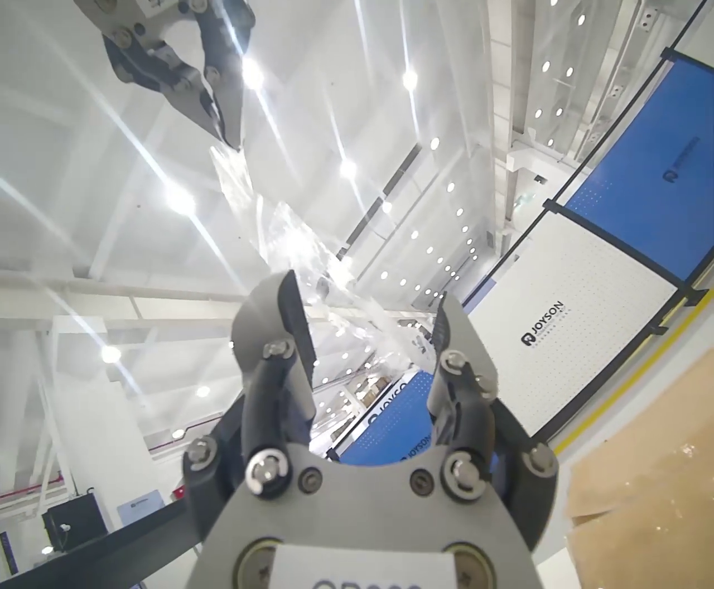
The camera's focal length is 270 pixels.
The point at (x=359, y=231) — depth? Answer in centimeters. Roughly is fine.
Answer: 849 centimeters
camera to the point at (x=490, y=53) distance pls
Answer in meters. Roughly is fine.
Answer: 6.16 meters
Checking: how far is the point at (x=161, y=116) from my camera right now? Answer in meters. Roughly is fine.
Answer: 4.31 meters
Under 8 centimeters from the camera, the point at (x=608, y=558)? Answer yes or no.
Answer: no
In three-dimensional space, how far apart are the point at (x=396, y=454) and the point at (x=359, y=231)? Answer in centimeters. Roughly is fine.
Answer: 705 centimeters
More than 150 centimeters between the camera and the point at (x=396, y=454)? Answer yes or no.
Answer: yes
